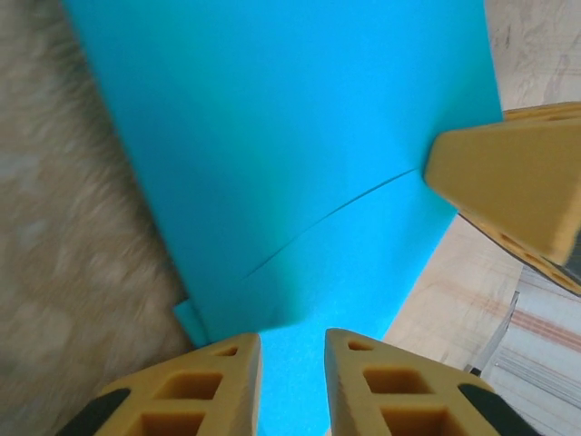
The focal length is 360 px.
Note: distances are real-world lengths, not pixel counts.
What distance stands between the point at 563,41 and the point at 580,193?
0.909ft

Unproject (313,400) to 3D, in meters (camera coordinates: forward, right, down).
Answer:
(0.124, 0.009, 0.065)

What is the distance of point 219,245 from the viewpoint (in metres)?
0.079

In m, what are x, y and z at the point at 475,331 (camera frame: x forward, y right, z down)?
(0.393, 0.211, 0.129)

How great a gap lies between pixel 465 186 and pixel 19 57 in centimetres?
10.2

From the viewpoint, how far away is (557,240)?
8.3 cm

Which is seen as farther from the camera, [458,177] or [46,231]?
[458,177]

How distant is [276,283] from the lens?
3.68 inches

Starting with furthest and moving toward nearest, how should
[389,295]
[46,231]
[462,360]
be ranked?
[462,360]
[389,295]
[46,231]

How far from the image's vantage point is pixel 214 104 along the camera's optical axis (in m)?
0.066

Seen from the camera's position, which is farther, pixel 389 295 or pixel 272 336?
pixel 389 295

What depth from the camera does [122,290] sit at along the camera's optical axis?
0.221 feet

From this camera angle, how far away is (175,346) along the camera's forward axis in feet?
0.267

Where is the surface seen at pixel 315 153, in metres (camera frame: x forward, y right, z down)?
(0.089, 0.007, -0.015)

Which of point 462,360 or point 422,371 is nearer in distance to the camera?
point 422,371

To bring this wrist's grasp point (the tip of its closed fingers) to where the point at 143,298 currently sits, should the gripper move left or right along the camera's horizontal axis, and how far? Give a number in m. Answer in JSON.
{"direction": "left", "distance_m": 0.030}

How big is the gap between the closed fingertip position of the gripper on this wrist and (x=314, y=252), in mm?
25

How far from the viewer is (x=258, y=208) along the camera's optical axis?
8.2 centimetres

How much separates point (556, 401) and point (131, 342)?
0.794m

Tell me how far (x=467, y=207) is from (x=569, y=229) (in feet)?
0.077

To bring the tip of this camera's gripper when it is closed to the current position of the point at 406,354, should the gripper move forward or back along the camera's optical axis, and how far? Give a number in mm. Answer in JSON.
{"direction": "back", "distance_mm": 19}

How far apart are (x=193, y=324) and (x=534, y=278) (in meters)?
0.668

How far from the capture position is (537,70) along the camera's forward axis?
0.807 feet

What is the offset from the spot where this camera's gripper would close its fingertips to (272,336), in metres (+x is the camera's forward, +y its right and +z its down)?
(0.005, -0.005, 0.000)

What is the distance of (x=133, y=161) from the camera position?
0.061 m

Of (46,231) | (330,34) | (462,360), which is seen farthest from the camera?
(462,360)

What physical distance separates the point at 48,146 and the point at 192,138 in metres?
0.023
